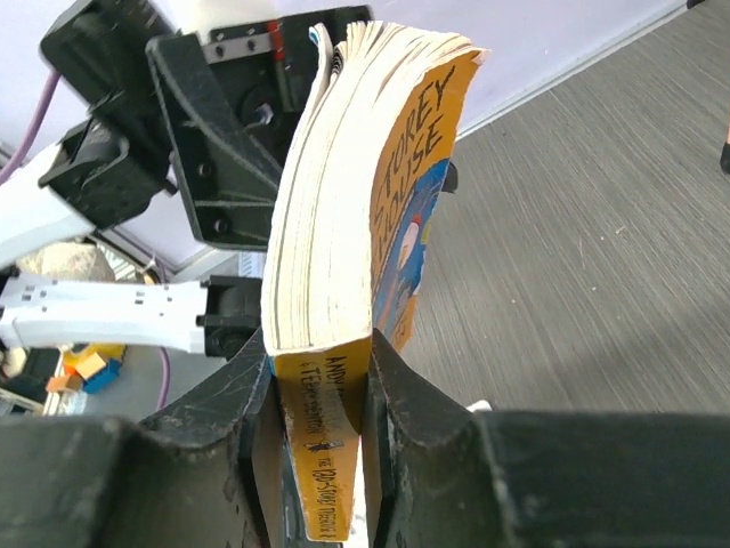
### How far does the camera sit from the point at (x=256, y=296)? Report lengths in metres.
0.511

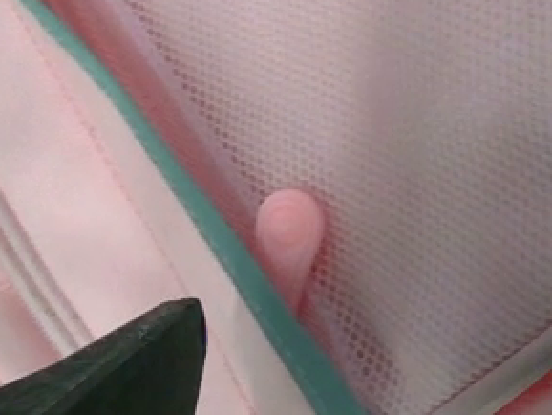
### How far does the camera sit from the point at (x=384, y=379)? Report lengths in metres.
0.152

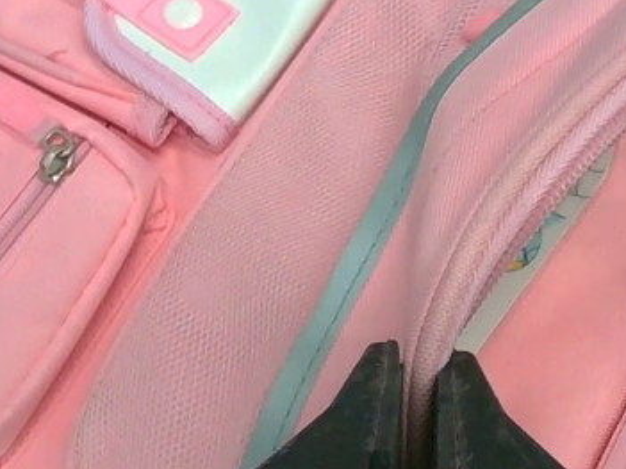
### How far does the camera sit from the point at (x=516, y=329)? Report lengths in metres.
0.219

